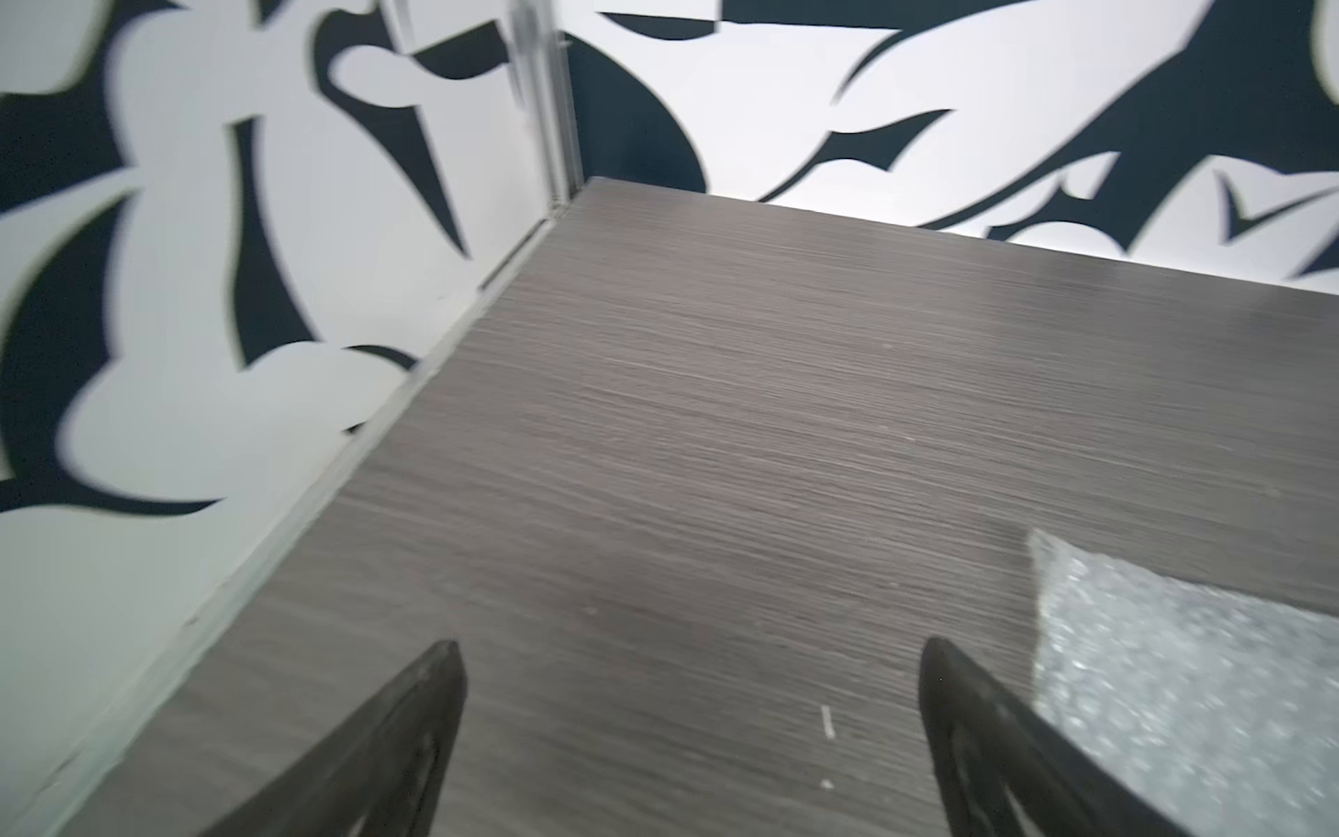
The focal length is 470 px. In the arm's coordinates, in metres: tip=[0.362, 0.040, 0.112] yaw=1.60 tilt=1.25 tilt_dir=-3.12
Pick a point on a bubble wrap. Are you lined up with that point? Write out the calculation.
Bubble wrap: pixel (1189, 690)
Where the gripper would land if it went straight down: (665, 768)
Offset right in the image ≈ 0.204 m
Offset up in the image ≈ 0.023 m
Image right, in the arm's axes = (cos(yaw), sin(yaw)) = (cos(1.60), sin(1.60)) = (-0.029, 1.000)
Image up, in the arm's axes = (-sin(yaw), cos(yaw)) = (-1.000, -0.029)
Move = offset right × image right + offset up × image up = 0.204 × (-0.029, 1.000) + 0.023 × (-1.000, -0.029) = (-0.029, 0.203) m
New position = tip + move = (0.362, 0.040) + (-0.029, 0.203) = (0.333, 0.243) m
Length of the move = √((-0.029)² + 0.203²) = 0.205 m
Lined up (within 0.02 m)? 0.205 ≥ 0.02, so no
